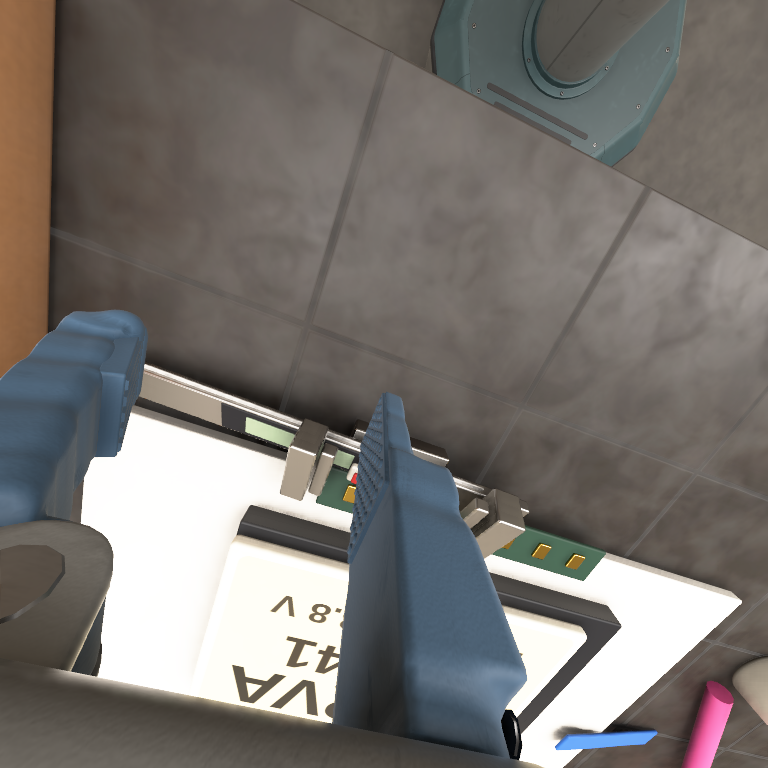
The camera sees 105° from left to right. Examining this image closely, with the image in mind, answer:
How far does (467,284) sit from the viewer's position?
20.5 cm

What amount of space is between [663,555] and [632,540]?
0.042 m

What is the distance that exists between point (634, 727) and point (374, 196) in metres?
0.705

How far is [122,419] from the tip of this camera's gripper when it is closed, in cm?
9.1

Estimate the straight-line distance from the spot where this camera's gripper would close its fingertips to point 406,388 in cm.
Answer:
9.1

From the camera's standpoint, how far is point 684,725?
0.393m

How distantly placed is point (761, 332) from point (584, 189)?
0.181 m

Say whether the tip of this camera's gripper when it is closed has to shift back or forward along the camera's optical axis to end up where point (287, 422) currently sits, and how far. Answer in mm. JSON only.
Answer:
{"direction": "forward", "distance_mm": 63}

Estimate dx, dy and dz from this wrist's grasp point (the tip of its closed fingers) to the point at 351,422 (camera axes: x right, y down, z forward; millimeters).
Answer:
(-20, 15, 95)

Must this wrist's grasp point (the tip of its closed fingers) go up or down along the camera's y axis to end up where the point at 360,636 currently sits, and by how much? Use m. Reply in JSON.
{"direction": "down", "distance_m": 0.033}

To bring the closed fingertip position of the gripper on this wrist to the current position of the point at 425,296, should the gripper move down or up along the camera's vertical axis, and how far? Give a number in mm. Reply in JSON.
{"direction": "up", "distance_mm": 79}

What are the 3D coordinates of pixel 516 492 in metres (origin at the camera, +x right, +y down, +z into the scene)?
(0.120, 0.098, 0.264)

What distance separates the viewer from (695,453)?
10.00 inches

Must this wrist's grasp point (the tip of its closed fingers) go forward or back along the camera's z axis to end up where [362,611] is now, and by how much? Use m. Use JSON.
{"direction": "back", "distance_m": 0.082}

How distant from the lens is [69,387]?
65mm

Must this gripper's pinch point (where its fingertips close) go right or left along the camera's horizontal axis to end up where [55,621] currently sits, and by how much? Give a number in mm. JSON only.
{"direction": "left", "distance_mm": 30}

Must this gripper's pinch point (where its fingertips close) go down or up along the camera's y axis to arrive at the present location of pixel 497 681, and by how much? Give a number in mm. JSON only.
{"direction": "down", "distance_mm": 25}

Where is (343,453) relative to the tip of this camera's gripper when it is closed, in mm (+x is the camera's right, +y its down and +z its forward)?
(-22, 34, 68)

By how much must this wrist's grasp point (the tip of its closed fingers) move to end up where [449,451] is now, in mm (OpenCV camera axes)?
(63, 41, 105)

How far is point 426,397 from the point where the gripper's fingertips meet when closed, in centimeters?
9.8
